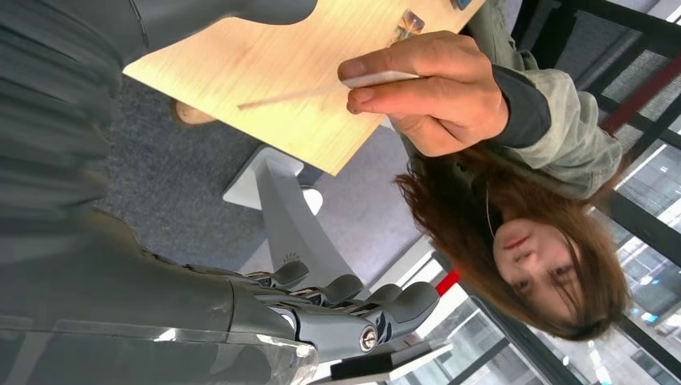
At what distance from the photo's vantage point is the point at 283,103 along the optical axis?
0.57 metres

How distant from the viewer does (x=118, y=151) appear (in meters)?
1.26
